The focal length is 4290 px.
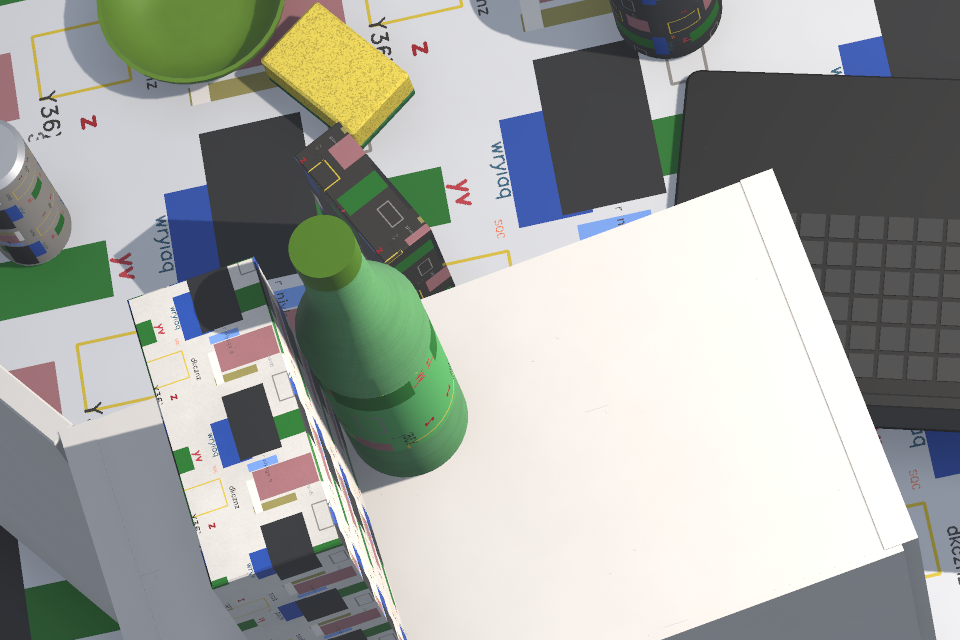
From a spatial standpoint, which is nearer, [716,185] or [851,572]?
[851,572]

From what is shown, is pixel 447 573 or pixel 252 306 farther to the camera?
pixel 447 573

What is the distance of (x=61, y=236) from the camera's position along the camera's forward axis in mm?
2857

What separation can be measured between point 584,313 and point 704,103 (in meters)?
0.734

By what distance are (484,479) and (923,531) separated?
0.685 meters

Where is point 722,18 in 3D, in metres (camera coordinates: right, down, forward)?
(0.162, -0.201, 2.862)

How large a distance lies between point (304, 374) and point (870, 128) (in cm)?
89.1

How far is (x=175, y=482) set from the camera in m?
2.115

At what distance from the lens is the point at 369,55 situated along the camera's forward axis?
9.370ft

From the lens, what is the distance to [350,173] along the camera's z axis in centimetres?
266.5

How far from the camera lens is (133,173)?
2.886 m

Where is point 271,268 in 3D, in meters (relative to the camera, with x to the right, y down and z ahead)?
(-0.138, -0.034, 2.846)

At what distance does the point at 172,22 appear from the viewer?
2.917 metres

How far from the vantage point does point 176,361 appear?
6.297 ft

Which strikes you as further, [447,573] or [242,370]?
[447,573]

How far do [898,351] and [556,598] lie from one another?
72.9 cm

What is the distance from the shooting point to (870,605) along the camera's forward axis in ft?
6.913

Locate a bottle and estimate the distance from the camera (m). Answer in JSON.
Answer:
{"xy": [375, 353], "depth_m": 1.958}
